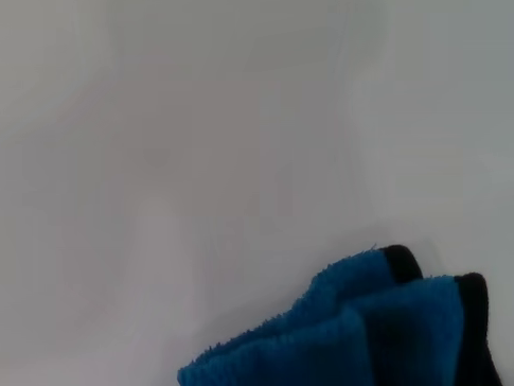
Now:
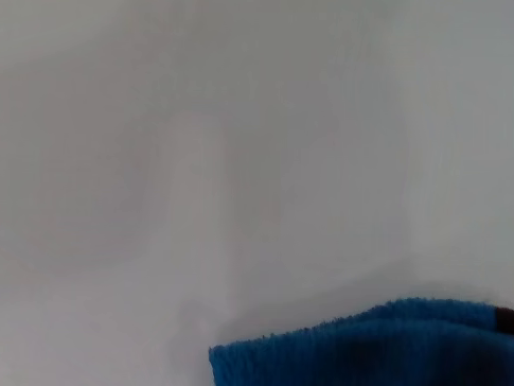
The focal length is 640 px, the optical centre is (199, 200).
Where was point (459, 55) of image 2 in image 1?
[429, 156]
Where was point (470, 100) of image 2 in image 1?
[442, 202]
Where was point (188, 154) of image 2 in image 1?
[152, 267]
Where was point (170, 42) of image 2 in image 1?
[132, 150]
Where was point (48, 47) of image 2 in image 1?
[4, 157]
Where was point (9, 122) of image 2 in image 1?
out of view
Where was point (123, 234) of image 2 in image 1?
[84, 357]
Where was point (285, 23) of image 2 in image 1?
[251, 127]
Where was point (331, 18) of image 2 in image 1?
[297, 121]
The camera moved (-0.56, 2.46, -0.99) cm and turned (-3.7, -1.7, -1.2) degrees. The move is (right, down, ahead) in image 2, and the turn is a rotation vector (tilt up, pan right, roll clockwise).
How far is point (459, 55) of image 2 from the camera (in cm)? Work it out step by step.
Match in image 1: (429, 156)
Lens distortion: small
Without the rotation = (429, 156) rotated by (3.7, 1.7, 1.2) degrees = (454, 119)
Disparity in y = 119 − 55 = 64 px
Pixels from centre = 119 − 200 = -81 px
Depth = (focal length × move down − pixels from centre × move ahead) / disparity = (640 × 2.46 − (-81) × (-0.99)) / 64 = (1574.4 − 80.19) / 64 = 1494.21 / 64 = 23.3 cm
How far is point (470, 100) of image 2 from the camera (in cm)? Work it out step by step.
Match in image 1: (442, 202)
Lens distortion: small
Without the rotation = (442, 202) rotated by (3.7, 1.7, 1.2) degrees = (465, 166)
Disparity in y = 166 − 100 = 66 px
Pixels from centre = 166 − 200 = -34 px
Depth = (focal length × move down − pixels from centre × move ahead) / disparity = (640 × 2.46 − (-34) × (-0.99)) / 66 = (1574.4 − 33.66) / 66 = 1540.74 / 66 = 23.3 cm
